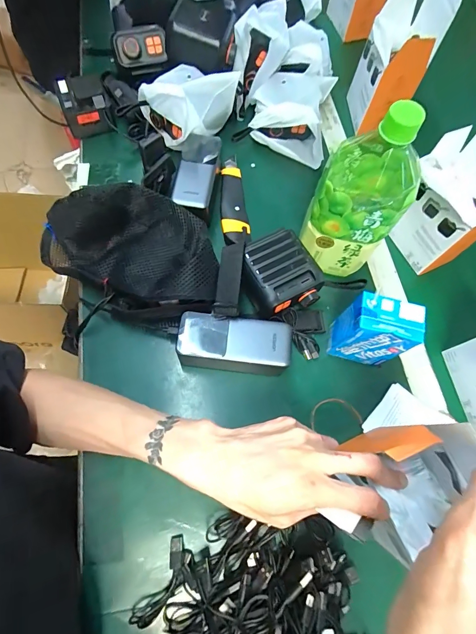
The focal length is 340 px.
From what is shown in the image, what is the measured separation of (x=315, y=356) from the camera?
0.42m

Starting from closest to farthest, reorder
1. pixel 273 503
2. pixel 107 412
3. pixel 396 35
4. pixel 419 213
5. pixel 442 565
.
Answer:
pixel 442 565
pixel 273 503
pixel 107 412
pixel 419 213
pixel 396 35

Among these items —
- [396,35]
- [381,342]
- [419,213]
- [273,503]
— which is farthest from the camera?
[396,35]

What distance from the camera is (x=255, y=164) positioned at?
21.61 inches

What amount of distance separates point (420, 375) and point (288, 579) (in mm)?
283

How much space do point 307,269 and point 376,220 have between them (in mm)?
92

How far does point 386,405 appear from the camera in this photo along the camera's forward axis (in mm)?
409

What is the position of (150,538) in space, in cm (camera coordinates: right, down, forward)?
(-9.3, 23.4, 35.3)

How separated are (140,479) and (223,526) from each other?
4.12 inches

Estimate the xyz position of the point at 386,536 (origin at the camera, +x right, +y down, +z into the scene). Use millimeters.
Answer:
(127, 189, 294)

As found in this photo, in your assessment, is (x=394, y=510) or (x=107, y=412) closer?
(x=394, y=510)

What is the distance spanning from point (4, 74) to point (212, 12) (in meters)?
1.53

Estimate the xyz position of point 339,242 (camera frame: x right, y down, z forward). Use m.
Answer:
(0.119, -0.088, 0.399)

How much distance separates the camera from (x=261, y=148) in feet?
1.77

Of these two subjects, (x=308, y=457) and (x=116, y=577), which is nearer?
(x=308, y=457)

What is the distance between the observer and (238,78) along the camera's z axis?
476 mm

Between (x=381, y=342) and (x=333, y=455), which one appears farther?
(x=381, y=342)

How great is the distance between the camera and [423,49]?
1.451 feet

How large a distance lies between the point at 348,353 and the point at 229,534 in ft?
0.79

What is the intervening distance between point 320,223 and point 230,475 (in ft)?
0.91

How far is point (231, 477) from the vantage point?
274mm

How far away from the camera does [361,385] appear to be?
0.42 m

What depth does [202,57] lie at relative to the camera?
0.49m
